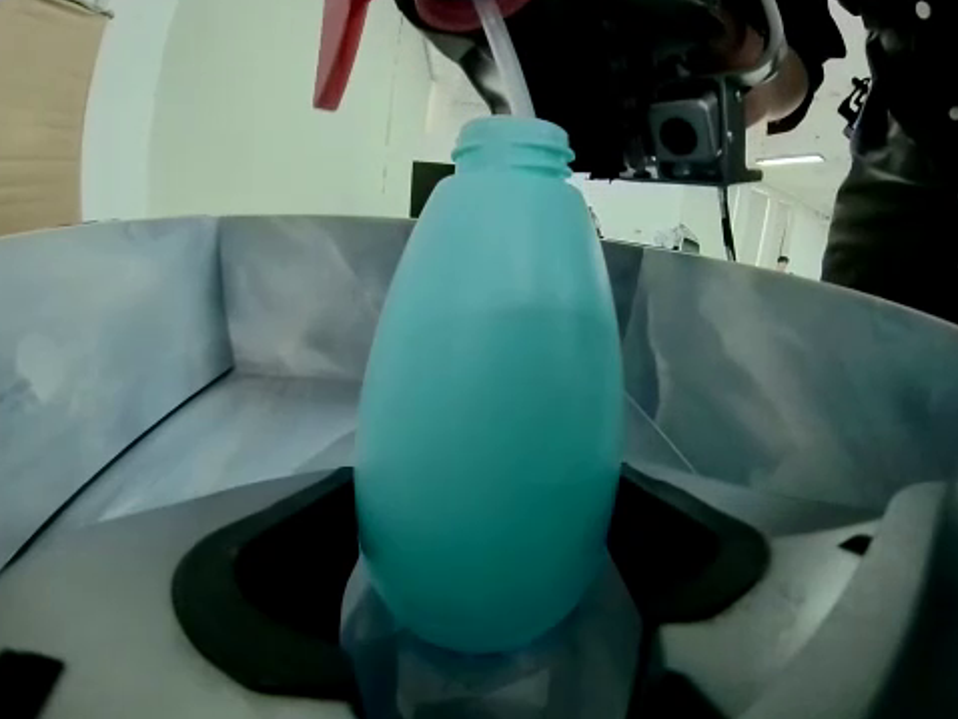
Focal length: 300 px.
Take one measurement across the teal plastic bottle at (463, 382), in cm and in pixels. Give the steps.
Physical size ~ 5.9 cm
Edge pixels: (366, 375), (621, 394)
Size in pixels = sqrt((621 - 366)**2 + (394 - 375)**2) = 256 px
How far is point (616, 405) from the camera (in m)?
0.066
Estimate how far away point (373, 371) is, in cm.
6.6
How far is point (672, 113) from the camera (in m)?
0.104
